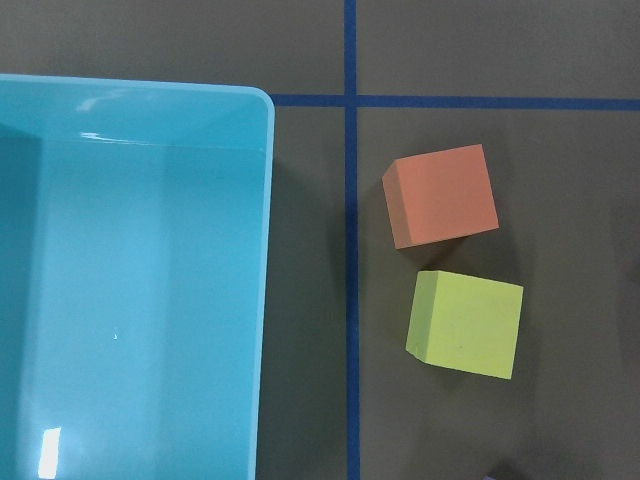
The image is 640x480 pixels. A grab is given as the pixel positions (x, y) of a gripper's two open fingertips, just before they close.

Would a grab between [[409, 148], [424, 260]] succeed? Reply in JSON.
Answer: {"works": true}

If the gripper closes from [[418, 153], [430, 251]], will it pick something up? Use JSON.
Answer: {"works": true}

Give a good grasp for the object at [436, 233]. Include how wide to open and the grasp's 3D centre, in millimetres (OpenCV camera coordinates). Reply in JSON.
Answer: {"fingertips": [[422, 145], [454, 255]], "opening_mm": 87, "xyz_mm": [90, -32, 352]}

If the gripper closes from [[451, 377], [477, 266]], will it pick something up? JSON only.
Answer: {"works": true}

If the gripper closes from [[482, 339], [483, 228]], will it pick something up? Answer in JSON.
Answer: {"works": false, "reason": "finger_hits_object"}

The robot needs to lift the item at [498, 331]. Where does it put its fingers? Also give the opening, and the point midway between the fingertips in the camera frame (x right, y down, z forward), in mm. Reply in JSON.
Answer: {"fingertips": [[429, 370], [492, 271]], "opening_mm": 88, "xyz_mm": [106, 59, 347]}

